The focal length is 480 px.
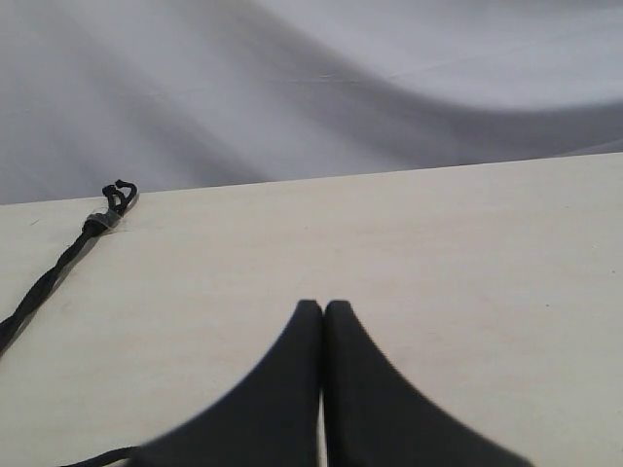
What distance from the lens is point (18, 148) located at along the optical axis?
39.56 inches

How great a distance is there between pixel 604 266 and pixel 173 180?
2.638 feet

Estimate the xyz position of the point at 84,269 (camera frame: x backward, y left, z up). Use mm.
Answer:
(-551, 258, -63)

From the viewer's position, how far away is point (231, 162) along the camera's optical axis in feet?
3.227

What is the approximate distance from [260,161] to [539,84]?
1.765 feet

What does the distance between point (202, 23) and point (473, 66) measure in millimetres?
488

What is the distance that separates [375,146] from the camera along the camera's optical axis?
94.3cm

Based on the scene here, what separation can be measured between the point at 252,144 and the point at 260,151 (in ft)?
0.067

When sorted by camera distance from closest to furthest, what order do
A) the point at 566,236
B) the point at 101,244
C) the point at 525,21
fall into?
the point at 566,236
the point at 101,244
the point at 525,21

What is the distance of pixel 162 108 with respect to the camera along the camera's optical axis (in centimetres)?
94.1

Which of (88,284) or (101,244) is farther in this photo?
(101,244)

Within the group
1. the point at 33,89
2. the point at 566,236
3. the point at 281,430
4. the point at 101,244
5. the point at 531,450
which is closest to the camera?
the point at 281,430

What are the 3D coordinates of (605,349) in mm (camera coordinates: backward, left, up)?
(-358, -218, -100)

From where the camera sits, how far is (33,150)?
1004mm

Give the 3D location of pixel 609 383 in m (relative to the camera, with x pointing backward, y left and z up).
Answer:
(-0.332, -0.205, -0.116)

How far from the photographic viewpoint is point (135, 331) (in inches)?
17.47

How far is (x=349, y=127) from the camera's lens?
93.2 cm

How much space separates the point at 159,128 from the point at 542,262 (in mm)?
756

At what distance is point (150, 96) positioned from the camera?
3.055 ft

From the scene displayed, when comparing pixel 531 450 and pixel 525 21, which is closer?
pixel 531 450

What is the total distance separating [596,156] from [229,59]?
24.40 inches

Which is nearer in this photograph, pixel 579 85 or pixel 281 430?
pixel 281 430

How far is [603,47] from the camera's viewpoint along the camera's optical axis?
824mm
